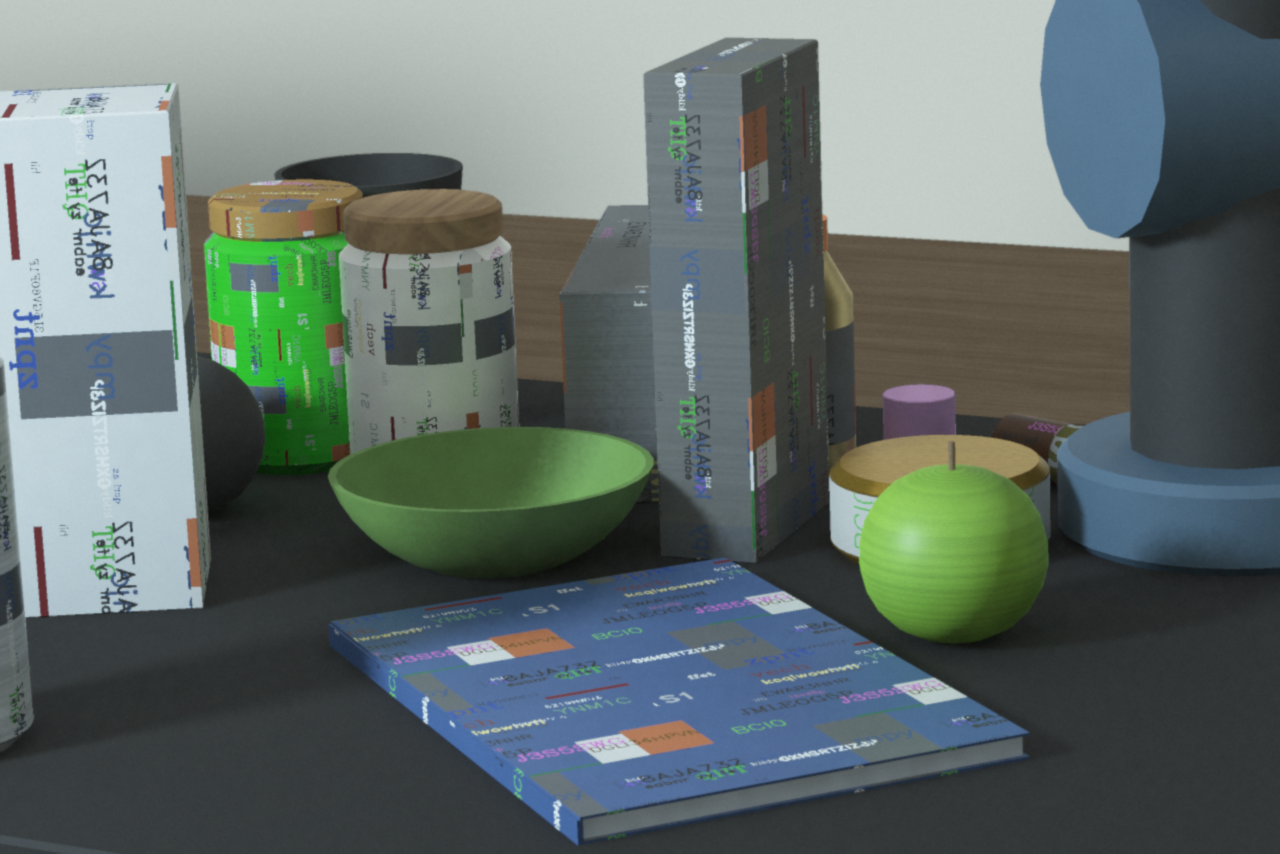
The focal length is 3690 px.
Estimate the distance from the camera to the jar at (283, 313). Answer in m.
About 1.55 meters.

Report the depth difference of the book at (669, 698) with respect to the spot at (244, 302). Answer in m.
About -0.32 meters.

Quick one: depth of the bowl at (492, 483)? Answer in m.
About 1.49 meters.

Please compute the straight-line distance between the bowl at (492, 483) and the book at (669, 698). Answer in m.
About 0.27 meters.

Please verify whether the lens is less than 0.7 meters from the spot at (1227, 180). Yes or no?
No.

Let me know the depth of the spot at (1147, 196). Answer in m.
About 1.36 meters.

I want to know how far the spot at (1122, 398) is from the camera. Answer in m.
About 5.16 meters.

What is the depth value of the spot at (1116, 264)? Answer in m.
About 6.03 meters.

